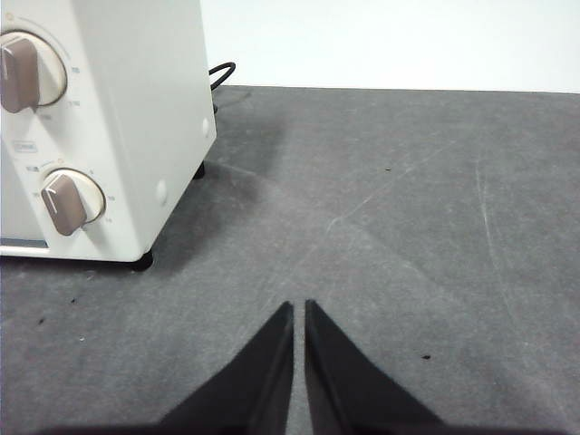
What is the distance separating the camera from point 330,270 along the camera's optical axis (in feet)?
1.005

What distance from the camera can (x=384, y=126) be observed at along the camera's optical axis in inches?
21.16

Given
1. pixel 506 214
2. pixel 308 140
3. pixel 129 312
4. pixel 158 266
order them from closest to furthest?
pixel 129 312, pixel 158 266, pixel 506 214, pixel 308 140

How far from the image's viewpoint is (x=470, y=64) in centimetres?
62.6

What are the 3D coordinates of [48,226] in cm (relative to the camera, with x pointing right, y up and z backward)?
(-15.8, -0.6, -26.0)

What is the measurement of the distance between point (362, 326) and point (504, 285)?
0.113m

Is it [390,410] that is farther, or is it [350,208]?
[350,208]

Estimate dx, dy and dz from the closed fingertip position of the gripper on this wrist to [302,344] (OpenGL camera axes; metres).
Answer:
(0.002, -0.049, -0.125)

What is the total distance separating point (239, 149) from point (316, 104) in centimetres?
18.4

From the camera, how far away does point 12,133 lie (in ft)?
0.737

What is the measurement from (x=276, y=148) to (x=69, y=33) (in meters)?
0.301

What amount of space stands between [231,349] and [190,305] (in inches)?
1.87

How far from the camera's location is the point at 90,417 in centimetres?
21.3

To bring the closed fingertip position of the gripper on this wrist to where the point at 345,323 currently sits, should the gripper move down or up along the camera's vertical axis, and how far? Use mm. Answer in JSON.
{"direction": "down", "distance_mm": 40}

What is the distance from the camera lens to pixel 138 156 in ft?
0.837

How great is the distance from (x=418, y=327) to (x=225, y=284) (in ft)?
0.442

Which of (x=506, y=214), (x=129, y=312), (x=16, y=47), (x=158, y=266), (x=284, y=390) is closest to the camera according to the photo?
(x=284, y=390)

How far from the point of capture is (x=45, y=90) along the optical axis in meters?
0.207

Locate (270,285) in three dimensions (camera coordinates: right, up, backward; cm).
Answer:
(-1.9, -5.0, -29.2)

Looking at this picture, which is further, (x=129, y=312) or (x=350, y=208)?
(x=350, y=208)

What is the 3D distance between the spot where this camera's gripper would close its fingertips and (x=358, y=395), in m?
0.052

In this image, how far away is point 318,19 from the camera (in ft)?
2.009

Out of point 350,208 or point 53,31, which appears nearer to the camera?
point 53,31

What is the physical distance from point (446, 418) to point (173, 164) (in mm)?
246

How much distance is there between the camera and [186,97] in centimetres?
33.2

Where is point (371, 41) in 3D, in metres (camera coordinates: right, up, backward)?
(0.112, 0.266, -0.622)

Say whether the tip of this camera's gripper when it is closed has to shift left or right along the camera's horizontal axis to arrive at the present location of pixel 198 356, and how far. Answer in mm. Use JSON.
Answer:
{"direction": "left", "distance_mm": 60}
